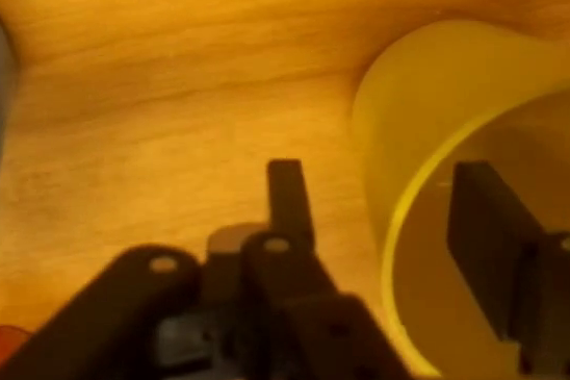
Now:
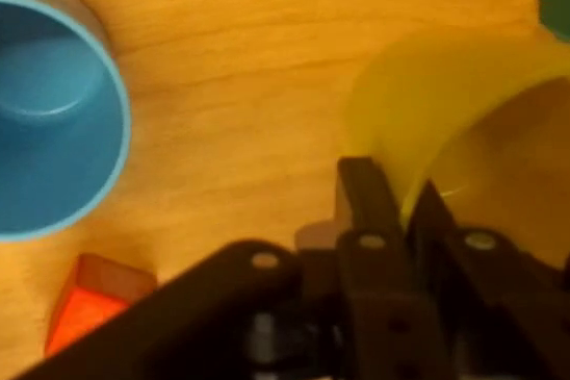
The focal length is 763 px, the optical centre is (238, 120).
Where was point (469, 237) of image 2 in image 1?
on the gripper
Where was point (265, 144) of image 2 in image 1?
[241, 183]
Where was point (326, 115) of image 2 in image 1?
[324, 143]
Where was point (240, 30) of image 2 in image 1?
[201, 29]
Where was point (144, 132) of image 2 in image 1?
[72, 169]
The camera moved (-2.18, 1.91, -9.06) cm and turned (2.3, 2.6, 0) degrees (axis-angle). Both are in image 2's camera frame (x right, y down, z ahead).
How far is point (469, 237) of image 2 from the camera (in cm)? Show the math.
In image 1: it moves with the camera, so can't triangulate
Depth ~ 13.0 cm
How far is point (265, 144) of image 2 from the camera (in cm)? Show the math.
In image 1: (241, 183)
Lens distortion: small
Without the rotation = (241, 183) rotated by (-2.3, -2.6, 0) degrees = (206, 214)
Disparity in y = 214 - 144 = 70 px
Pixels from centre = 214 - 120 = 94 px
Depth = (focal length * move down - pixels from centre * move ahead) / disparity = (763 * 1.91 - 94 * (-9.06)) / 70 = (1457.33 - (-851.64)) / 70 = 2308.97 / 70 = 33.0 cm
